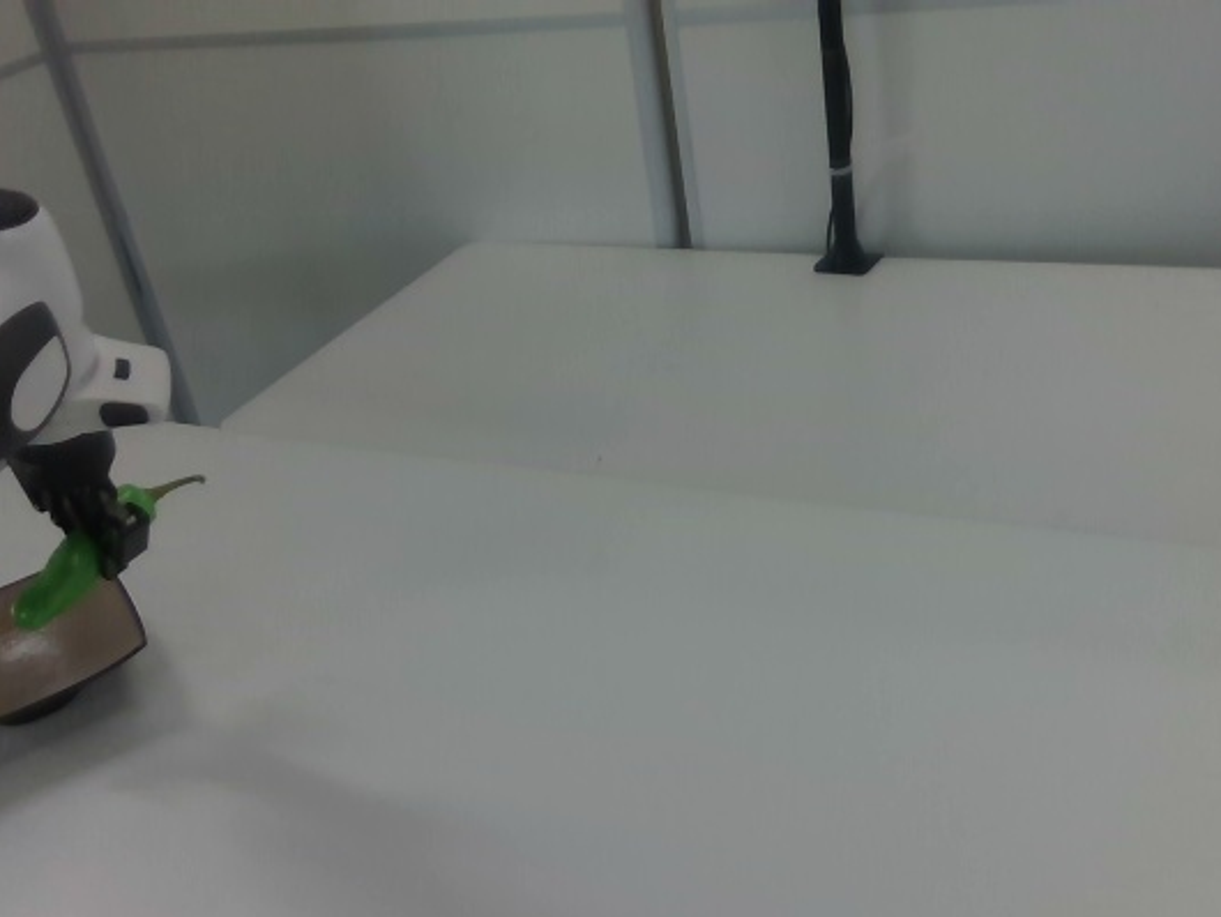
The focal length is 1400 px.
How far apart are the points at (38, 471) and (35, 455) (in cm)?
1.9
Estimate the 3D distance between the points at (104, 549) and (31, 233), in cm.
30.5
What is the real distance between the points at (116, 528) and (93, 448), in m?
0.067
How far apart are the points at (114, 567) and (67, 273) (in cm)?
28.9
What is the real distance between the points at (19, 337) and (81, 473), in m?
0.181
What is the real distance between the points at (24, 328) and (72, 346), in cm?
8.1
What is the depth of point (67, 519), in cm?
114.7
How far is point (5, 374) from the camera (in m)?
0.877
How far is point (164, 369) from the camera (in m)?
1.046
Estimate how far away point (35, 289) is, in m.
0.917
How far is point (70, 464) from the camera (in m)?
1.042
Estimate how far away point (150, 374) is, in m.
1.034
